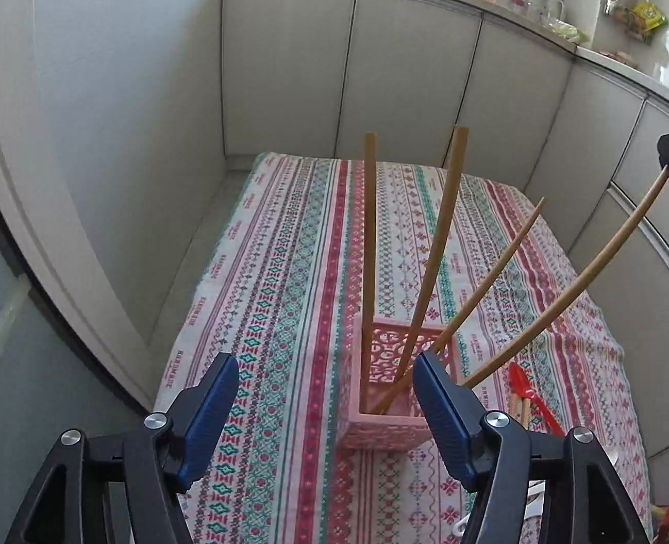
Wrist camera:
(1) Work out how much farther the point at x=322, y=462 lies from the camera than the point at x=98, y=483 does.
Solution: approx. 0.178 m
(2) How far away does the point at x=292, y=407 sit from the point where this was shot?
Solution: approx. 0.260 m
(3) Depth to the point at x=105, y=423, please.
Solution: approx. 0.288 m
